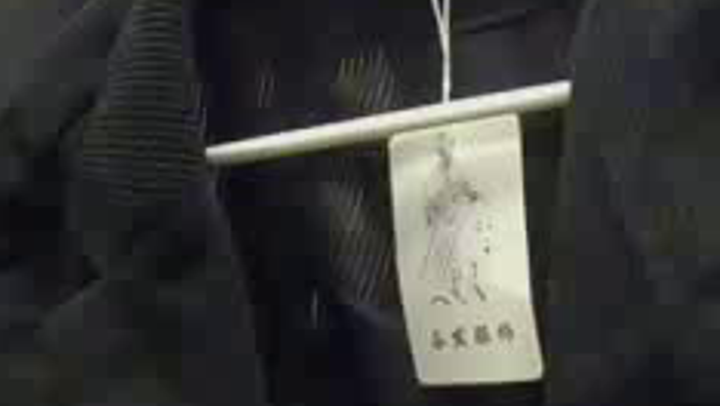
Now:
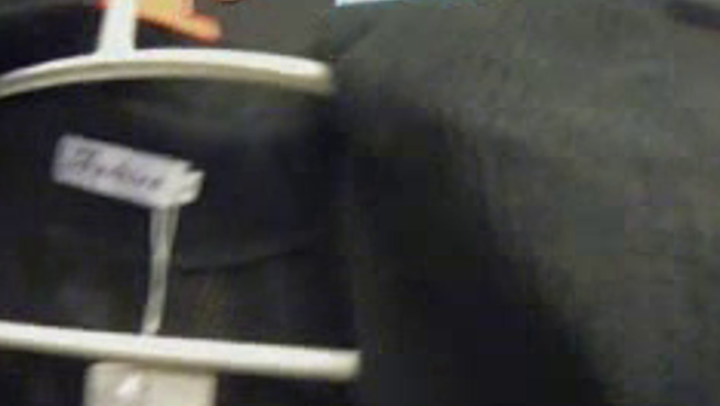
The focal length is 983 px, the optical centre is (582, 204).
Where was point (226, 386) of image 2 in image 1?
[530, 127]
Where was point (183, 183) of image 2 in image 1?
out of view
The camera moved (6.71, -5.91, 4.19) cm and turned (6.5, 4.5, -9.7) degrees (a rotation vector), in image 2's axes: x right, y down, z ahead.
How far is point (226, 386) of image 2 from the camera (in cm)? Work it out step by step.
In image 1: (530, 127)
Lens distortion: too large to triangulate
Estimated depth ≈ 26.8 cm
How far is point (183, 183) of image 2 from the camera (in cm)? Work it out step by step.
In image 1: out of view, so can't triangulate
Estimated depth ≈ 29.2 cm
